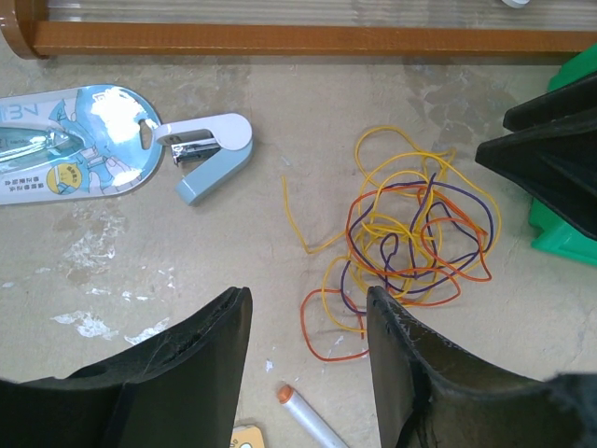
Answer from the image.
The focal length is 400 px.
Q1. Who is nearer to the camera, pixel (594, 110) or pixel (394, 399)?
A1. Pixel (394, 399) is closer.

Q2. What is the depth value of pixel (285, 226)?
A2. I'd estimate 30.3 centimeters.

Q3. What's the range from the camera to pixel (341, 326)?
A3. Around 29.9 centimeters.

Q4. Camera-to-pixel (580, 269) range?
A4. I'd estimate 32.3 centimeters.

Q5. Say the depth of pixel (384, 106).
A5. Maybe 32.0 centimeters.

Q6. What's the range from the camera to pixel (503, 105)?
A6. It's 33.0 centimeters away.

